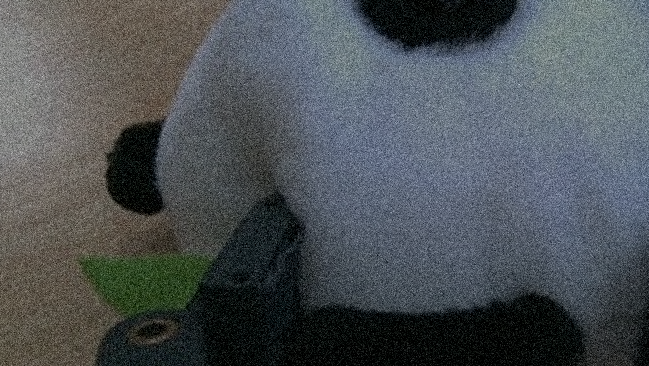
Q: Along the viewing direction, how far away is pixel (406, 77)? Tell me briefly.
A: Roughly 9.8 cm from the viewpoint.
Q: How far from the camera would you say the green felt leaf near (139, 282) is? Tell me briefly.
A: The camera is 13.8 cm from the green felt leaf near (139, 282).
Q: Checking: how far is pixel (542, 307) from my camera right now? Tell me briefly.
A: About 9.1 cm.
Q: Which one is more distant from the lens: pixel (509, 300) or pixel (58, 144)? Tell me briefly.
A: The more distant is pixel (58, 144).
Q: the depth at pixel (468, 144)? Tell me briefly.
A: I'd estimate 9.4 cm.
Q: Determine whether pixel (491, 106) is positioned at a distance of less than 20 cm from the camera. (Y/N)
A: Y
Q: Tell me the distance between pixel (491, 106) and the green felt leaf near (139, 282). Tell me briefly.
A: approx 9.2 cm
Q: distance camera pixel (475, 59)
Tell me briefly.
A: Its depth is about 9.6 cm.
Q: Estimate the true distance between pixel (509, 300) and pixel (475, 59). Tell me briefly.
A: roughly 4.2 cm
